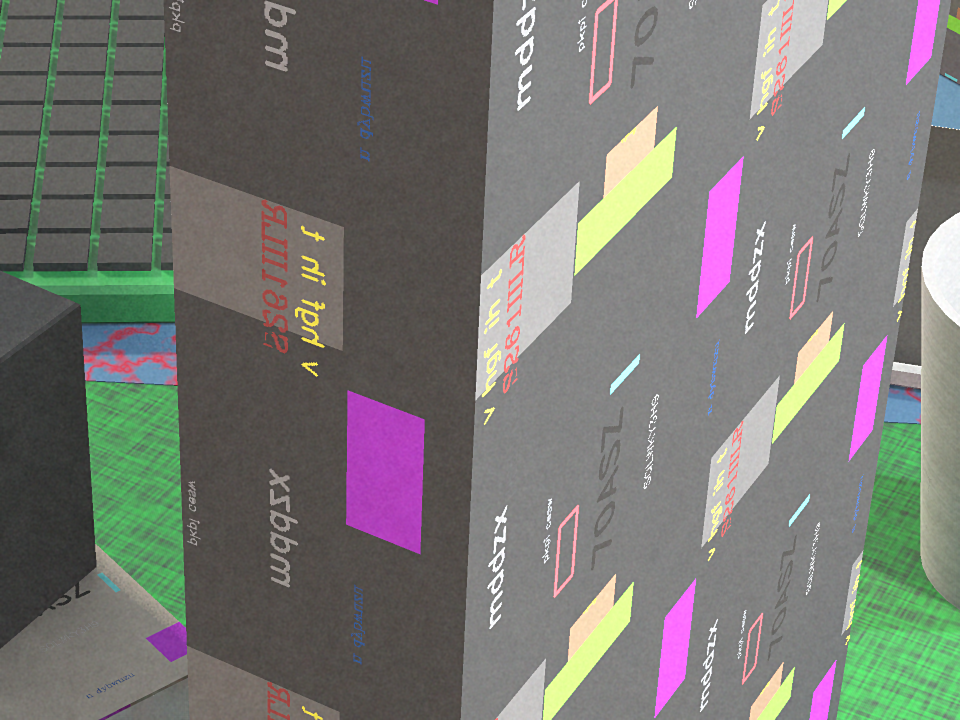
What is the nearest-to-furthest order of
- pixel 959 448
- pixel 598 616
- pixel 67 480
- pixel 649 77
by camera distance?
1. pixel 649 77
2. pixel 598 616
3. pixel 67 480
4. pixel 959 448

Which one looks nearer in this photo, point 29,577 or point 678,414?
point 678,414

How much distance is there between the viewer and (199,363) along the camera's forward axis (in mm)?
420

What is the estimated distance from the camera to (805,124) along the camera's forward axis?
0.49m

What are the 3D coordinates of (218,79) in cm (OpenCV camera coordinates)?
(-3.8, -4.1, 38.7)

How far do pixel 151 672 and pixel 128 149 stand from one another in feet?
0.86

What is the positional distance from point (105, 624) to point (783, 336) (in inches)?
8.24

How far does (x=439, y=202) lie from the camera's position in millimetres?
378

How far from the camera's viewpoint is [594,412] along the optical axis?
441 mm

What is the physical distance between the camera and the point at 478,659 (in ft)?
1.41

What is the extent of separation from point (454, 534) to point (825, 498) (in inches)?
7.72

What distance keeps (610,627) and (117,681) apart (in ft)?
0.61

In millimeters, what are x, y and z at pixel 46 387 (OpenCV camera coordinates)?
(-100, 6, 619)

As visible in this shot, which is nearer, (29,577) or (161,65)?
(29,577)

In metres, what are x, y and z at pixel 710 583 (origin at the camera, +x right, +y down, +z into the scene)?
(0.046, 0.044, 0.532)

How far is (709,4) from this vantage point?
0.43 meters

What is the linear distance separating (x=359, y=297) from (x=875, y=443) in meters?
0.24

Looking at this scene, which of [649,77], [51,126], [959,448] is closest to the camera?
[649,77]

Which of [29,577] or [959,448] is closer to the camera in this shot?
[29,577]

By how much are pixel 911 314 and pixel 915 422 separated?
0.04m

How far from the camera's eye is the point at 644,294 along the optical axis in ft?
1.46

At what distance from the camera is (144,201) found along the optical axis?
830 millimetres

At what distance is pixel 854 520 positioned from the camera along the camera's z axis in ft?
2.03
